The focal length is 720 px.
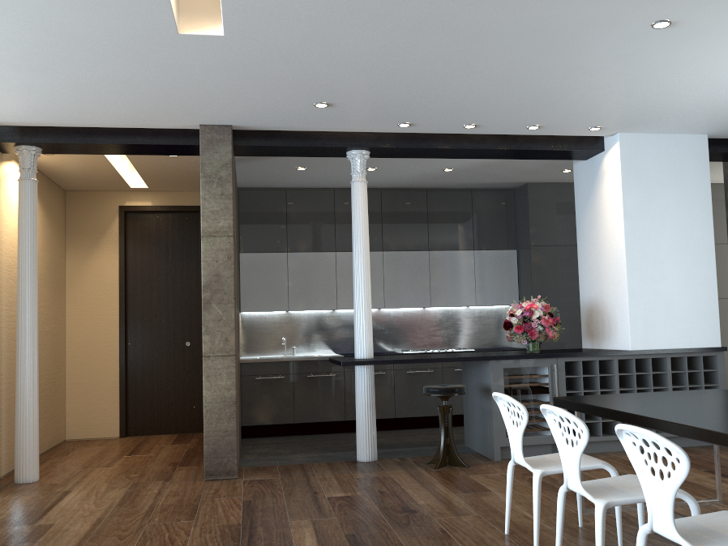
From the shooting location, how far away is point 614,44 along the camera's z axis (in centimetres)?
463

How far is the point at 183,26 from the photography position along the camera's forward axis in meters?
4.32

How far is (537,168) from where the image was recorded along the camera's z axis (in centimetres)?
824

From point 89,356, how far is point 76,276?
968 mm

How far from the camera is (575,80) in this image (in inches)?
209

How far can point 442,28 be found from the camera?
433cm

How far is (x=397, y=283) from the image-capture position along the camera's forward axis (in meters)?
9.07

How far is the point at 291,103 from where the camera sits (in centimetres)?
567

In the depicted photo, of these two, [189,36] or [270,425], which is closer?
[189,36]

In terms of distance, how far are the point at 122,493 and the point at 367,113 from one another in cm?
360

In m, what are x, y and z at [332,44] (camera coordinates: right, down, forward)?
(-0.20, -1.43, 4.53)

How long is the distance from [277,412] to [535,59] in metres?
5.08

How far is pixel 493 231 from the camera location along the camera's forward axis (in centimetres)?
933

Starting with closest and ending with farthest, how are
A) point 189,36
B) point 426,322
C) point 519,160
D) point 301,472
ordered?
point 189,36 < point 301,472 < point 519,160 < point 426,322

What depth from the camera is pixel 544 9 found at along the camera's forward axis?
4.10 m

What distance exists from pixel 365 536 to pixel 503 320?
5836 millimetres

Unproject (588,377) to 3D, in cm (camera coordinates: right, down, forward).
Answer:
(214, 100, 679)

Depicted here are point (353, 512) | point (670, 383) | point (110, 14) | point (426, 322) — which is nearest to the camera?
point (110, 14)

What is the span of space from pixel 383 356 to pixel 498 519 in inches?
106

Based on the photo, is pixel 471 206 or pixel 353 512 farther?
pixel 471 206

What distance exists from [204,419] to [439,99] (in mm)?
3231

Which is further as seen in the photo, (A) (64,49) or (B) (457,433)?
(B) (457,433)

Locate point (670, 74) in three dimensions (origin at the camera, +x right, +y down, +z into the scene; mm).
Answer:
(2232, -1451, 5219)
